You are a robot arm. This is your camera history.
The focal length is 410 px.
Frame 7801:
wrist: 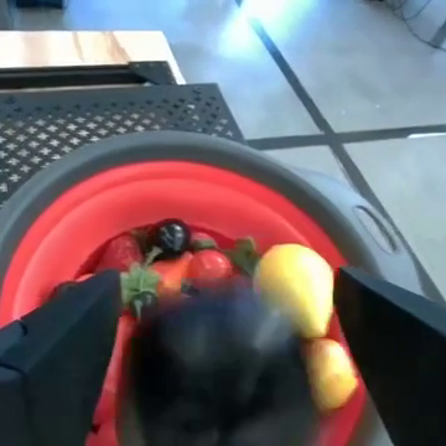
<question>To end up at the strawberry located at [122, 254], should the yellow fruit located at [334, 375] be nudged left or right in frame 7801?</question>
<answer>left</answer>
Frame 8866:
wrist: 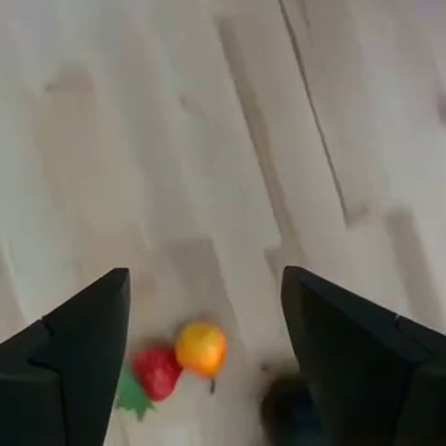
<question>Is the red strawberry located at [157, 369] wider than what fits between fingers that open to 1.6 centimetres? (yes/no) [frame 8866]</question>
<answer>yes</answer>
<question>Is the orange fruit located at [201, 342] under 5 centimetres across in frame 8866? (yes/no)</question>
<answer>yes</answer>
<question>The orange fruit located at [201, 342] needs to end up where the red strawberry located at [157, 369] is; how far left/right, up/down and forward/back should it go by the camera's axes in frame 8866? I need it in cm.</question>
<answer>2.6 to the left, 1.6 down, 0.1 back</answer>
